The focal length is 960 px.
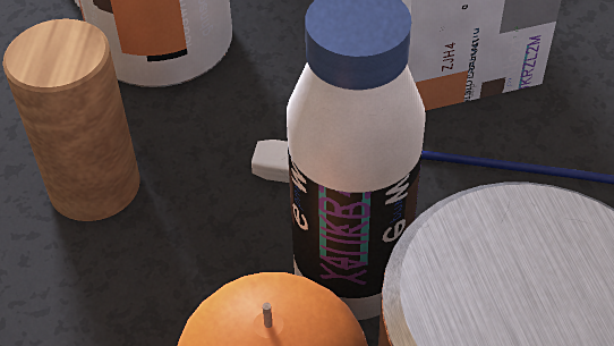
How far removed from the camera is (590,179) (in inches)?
15.41

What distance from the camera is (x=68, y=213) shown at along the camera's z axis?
382 millimetres

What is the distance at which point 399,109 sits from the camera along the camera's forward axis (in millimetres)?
282

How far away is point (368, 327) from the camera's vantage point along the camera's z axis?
1.156 ft

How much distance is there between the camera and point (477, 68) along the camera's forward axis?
16.04 inches

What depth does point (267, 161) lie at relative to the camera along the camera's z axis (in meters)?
0.389

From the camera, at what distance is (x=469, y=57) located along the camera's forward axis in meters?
0.401

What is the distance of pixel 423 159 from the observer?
15.84 inches

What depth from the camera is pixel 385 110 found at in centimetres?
27.9
